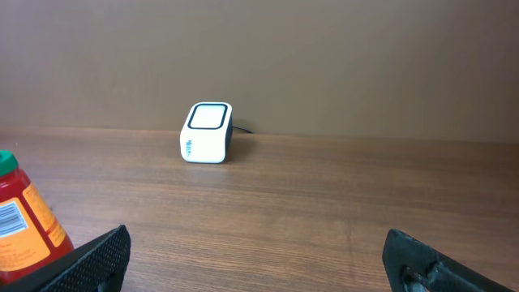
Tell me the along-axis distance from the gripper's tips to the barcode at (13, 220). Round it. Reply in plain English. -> Depth-wise, along the approach, the barcode at (13, 220) lies in front of the fingers by 11 cm.
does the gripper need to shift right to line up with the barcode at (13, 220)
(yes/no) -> No.
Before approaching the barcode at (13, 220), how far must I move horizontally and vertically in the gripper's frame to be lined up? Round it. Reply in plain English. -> The sideways and vertical offset from the gripper's axis to the barcode at (13, 220) is 22 cm left and 9 cm down.
